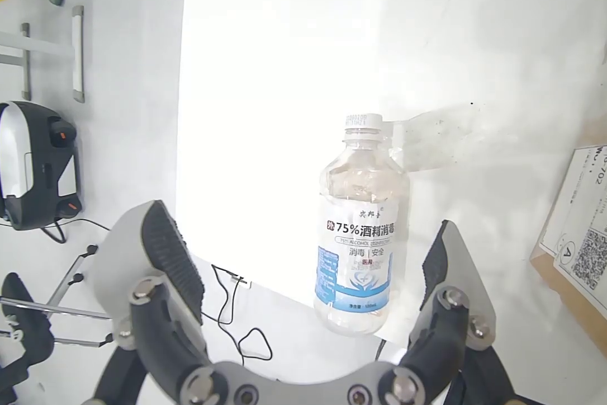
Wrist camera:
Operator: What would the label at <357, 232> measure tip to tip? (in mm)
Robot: 88 mm
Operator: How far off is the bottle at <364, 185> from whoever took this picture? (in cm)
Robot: 19.6 cm
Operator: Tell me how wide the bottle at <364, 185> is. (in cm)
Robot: 6.2 cm
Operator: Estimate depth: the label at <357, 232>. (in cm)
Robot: 20.3 cm
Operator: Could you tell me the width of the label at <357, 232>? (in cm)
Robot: 5.9 cm
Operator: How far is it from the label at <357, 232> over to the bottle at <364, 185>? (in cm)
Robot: 3.6 cm
